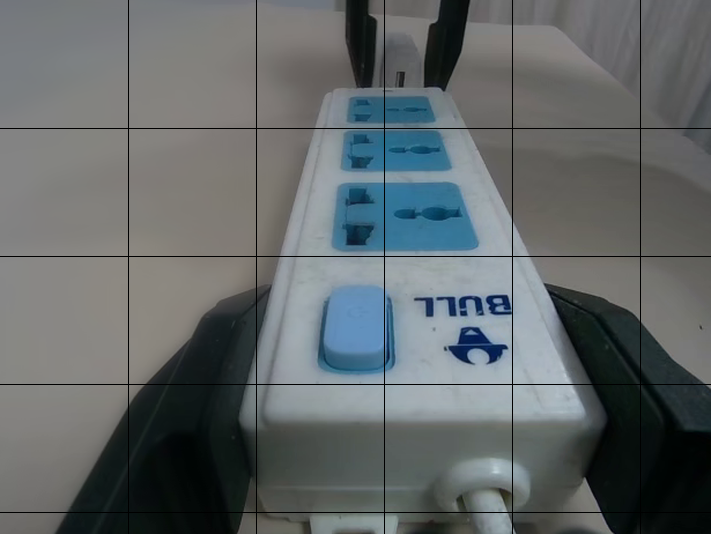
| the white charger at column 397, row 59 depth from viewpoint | 23.8 centimetres |
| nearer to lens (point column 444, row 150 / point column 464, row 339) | point column 464, row 339 |
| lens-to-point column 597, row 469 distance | 7.1 centimetres |
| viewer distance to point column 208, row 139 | 23.1 centimetres |
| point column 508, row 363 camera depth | 7.4 centimetres |
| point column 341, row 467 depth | 7.3 centimetres |
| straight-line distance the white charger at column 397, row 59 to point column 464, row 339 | 20.0 centimetres |
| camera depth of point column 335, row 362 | 7.4 centimetres |
